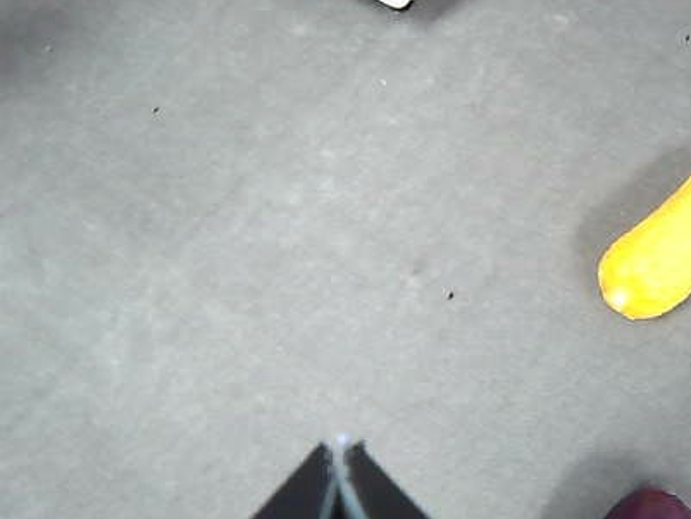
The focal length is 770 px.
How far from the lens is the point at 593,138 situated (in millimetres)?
477

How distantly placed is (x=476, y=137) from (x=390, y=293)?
11.7cm

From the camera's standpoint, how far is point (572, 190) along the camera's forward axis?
46.2cm

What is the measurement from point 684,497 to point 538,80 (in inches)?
10.29

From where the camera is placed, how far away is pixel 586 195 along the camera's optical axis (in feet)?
1.510

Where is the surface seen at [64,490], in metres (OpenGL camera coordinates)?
(-0.142, -0.117, -0.387)

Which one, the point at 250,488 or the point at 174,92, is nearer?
the point at 250,488

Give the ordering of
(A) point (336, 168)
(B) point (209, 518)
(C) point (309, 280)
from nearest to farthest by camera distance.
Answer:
(B) point (209, 518) → (C) point (309, 280) → (A) point (336, 168)

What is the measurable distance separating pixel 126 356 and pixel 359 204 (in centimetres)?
15.8

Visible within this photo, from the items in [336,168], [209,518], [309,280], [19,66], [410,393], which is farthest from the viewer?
[19,66]

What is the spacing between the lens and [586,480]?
1.277ft

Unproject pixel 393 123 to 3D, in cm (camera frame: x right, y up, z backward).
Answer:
(3.0, 8.3, -48.2)

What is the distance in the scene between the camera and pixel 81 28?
513mm

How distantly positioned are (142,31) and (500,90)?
23.2cm

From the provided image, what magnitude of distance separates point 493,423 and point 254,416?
0.413 feet

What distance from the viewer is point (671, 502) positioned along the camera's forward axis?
1.154 ft

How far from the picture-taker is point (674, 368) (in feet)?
1.361

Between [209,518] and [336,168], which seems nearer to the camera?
[209,518]

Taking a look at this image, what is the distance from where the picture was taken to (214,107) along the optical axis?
487 millimetres

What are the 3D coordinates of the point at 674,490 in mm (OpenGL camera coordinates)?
(166, -117, -387)

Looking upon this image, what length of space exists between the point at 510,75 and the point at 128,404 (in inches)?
12.01

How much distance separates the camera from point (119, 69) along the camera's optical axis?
1.637 feet

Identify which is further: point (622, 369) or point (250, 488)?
point (622, 369)
